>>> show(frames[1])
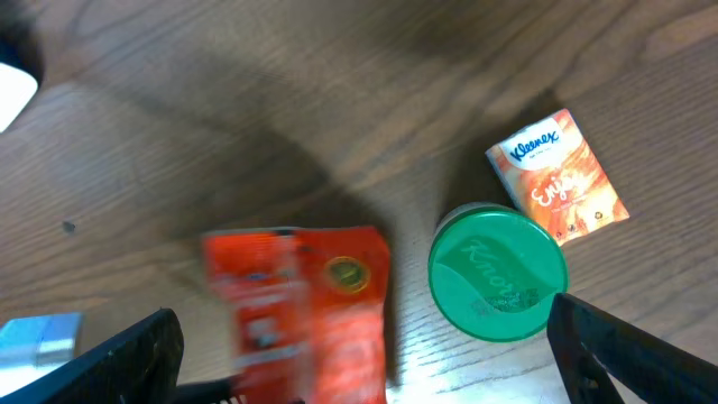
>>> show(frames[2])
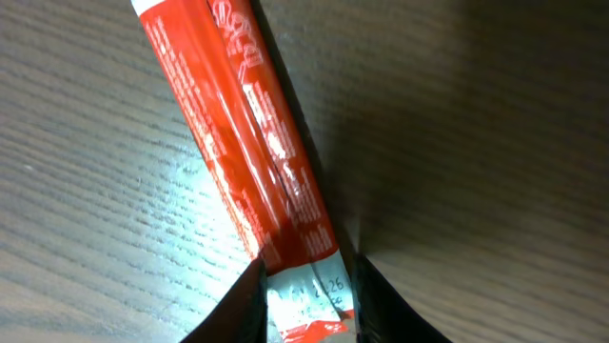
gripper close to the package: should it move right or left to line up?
left
